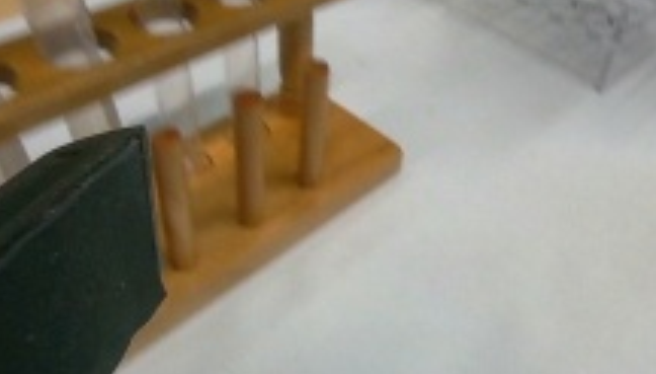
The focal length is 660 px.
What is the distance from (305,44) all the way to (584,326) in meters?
0.156

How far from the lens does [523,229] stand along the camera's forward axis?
0.275 meters

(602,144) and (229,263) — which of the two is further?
(602,144)

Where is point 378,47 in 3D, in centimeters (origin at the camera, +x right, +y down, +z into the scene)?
(2.9, -8.0, 37.1)

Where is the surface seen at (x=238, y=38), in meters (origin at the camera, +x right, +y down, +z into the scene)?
(-0.030, -0.051, 0.229)

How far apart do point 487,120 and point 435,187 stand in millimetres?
59

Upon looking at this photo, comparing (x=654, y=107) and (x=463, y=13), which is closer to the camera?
(x=654, y=107)

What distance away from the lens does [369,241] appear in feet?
0.882

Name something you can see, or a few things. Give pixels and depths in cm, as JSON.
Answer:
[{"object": "wooden rack", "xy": [129, 50], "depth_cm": 20.8}]

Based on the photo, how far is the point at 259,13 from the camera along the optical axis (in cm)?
23.0

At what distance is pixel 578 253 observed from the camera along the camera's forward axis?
266 mm

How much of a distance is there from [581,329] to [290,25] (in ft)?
0.533

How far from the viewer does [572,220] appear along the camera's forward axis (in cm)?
27.9

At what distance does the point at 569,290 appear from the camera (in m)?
0.253

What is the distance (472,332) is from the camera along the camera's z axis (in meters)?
0.240

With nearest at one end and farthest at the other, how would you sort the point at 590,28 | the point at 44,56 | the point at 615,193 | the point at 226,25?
1. the point at 44,56
2. the point at 226,25
3. the point at 615,193
4. the point at 590,28

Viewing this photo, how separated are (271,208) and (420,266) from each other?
2.45 inches

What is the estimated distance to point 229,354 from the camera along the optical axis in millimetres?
233
